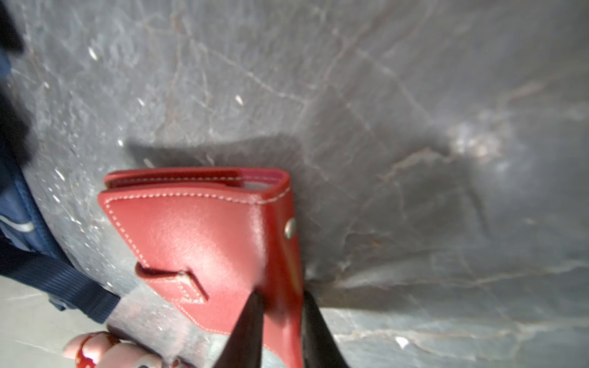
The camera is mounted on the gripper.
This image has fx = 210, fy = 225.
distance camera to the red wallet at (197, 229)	74 millimeters.
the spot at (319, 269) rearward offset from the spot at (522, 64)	46 millimeters.
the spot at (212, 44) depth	53 millimeters.
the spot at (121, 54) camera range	64 millimeters.
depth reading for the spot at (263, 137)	61 millimeters.
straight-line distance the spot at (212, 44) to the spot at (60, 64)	68 millimeters.
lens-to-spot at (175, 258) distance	89 millimeters.
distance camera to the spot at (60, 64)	76 millimeters.
